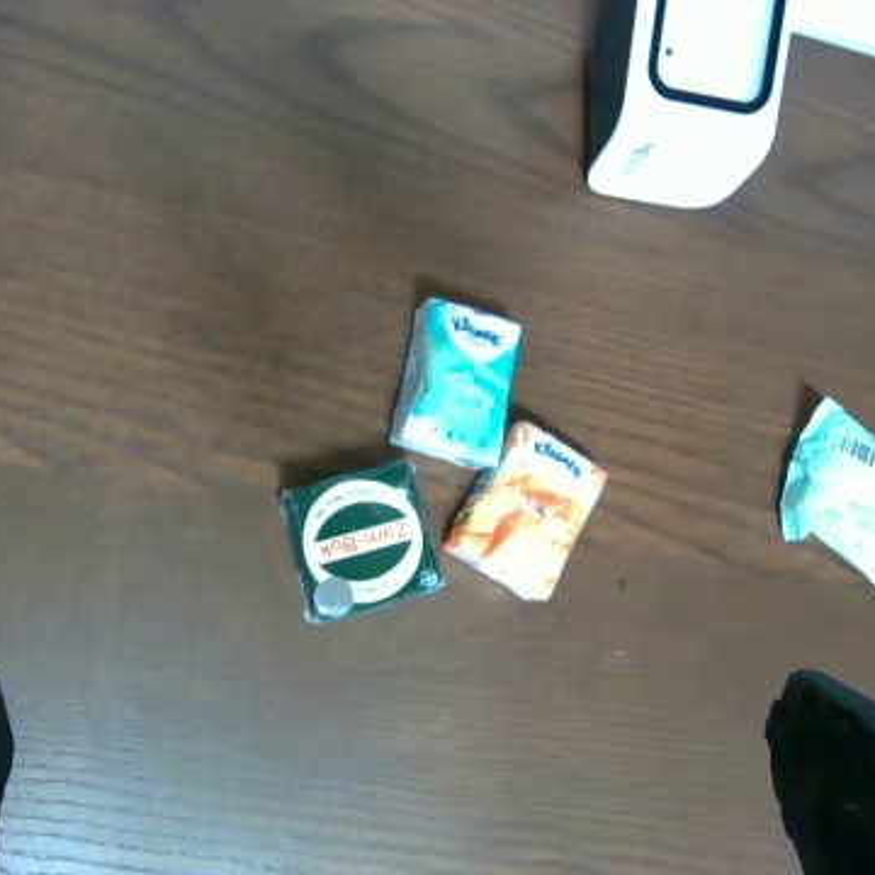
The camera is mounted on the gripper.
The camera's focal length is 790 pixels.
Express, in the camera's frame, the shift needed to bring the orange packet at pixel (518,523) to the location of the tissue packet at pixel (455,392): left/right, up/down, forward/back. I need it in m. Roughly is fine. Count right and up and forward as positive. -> (-0.03, +0.06, +0.00)
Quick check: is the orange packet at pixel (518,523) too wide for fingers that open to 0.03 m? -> yep
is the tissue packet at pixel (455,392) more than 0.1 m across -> nope
